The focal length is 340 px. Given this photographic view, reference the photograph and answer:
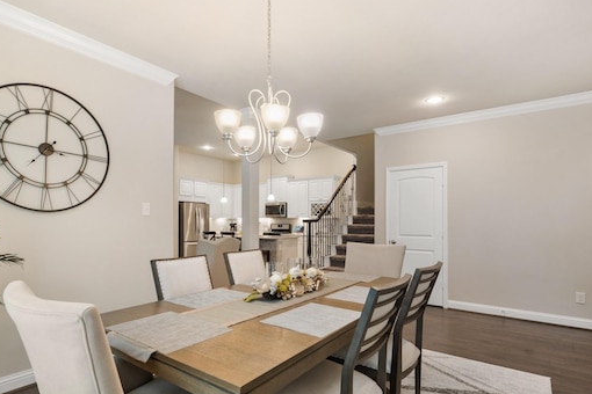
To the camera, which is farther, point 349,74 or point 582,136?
point 582,136

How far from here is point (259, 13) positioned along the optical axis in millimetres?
2441

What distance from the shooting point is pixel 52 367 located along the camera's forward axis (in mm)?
913

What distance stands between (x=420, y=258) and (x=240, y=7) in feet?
13.2

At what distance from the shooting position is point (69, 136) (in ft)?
8.47

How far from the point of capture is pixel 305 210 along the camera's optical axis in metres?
8.22

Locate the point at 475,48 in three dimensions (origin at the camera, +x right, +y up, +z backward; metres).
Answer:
(1.45, 1.21, -2.99)

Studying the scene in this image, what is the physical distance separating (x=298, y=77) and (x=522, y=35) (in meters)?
1.82

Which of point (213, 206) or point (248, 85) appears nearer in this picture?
point (248, 85)

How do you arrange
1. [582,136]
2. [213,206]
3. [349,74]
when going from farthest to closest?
[213,206] > [582,136] > [349,74]

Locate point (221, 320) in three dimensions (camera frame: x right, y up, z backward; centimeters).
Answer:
(-36, -59, -158)

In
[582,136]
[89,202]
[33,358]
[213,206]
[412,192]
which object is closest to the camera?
[33,358]

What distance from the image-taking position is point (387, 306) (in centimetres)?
149

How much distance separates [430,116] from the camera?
4.83 m

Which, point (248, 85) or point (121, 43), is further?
point (248, 85)

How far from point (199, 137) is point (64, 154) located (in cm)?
396

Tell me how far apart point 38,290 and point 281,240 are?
473cm

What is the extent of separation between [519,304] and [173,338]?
14.6ft

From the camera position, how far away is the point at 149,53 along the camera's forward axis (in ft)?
9.60

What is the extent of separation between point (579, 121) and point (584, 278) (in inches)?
69.7

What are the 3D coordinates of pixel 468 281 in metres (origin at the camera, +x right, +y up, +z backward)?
(2.26, -1.12, -4.65)

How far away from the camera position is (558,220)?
419 centimetres

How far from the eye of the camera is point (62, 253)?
2.48 meters
